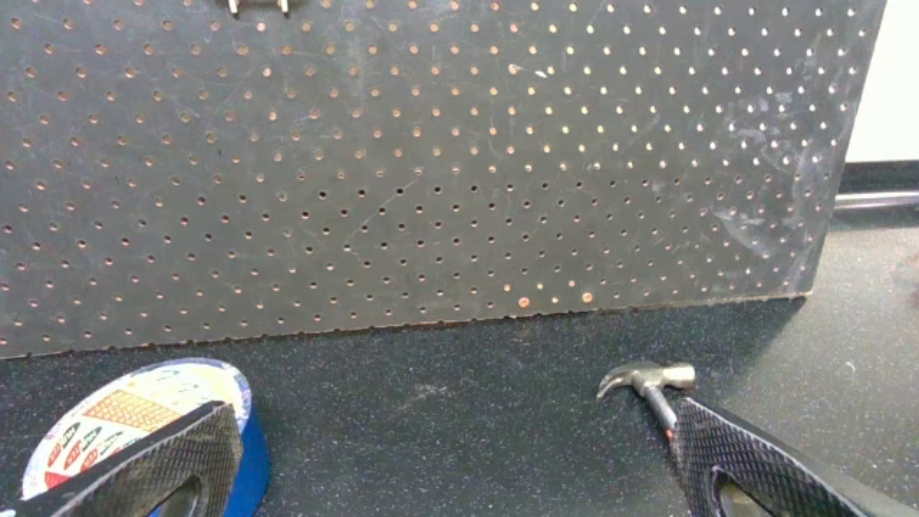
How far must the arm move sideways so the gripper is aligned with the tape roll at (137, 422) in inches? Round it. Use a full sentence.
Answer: The left/right displacement of the tape roll at (137, 422) relative to the tool tip is 6 inches to the left.
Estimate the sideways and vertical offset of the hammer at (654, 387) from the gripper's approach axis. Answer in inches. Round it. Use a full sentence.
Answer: The sideways and vertical offset from the gripper's axis to the hammer at (654, 387) is 5 inches to the right and 5 inches down.
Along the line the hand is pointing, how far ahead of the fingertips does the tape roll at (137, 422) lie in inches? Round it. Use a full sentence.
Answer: In the gripper's forward direction, the gap from the tips to the tape roll at (137, 422) measures 4 inches.
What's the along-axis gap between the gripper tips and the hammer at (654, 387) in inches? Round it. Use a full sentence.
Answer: Only counting the approach direction, the hammer at (654, 387) is forward of the fingertip plane by 6 inches.
